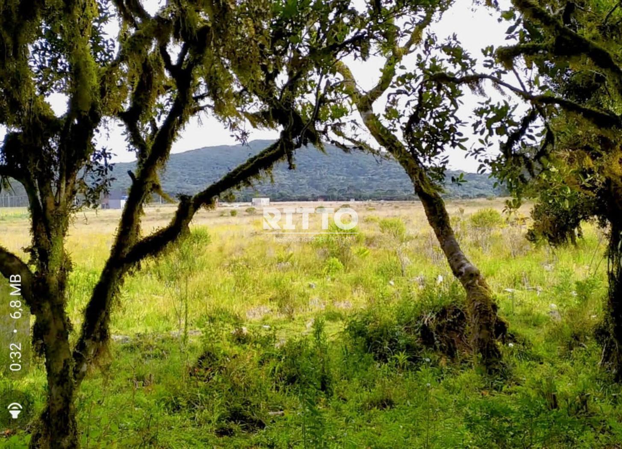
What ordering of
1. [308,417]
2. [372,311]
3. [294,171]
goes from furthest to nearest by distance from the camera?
1. [372,311]
2. [294,171]
3. [308,417]

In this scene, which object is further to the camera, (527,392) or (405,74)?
(527,392)

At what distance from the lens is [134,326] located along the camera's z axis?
688cm

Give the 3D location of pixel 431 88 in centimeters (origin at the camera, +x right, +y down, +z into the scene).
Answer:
(79, -89, 271)

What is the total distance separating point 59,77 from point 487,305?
4644 millimetres

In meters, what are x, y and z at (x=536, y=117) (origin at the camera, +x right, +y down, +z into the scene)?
(1.61, -0.76, 2.95)

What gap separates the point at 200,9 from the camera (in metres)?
2.76

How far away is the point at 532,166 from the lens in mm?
2994

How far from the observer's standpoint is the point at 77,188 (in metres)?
2.97

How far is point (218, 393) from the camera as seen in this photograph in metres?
4.16

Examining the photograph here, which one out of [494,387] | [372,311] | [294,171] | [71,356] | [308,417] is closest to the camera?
[71,356]

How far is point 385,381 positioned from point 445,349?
1.38 meters

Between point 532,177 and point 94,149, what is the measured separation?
3.32 meters

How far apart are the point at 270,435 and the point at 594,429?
2.55 metres

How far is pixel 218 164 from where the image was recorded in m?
39.8

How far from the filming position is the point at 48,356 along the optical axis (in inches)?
92.7

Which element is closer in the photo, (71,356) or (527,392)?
(71,356)

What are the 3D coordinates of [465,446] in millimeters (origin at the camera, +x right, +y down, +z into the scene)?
(1031, 1481, 2756)

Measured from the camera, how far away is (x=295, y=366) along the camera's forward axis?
4.84 m

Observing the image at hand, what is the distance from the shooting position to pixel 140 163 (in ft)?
11.4

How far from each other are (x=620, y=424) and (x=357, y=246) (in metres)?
10.7

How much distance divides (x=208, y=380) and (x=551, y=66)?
4.48 metres

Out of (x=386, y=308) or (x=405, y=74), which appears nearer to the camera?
(x=405, y=74)
